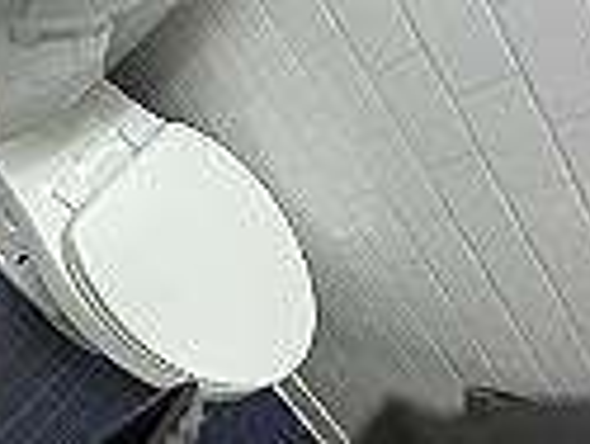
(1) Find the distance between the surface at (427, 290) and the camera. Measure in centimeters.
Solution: ~75.8 centimeters.
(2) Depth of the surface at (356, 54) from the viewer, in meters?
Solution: ~0.575 meters.
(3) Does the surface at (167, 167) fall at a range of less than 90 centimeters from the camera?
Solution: Yes.
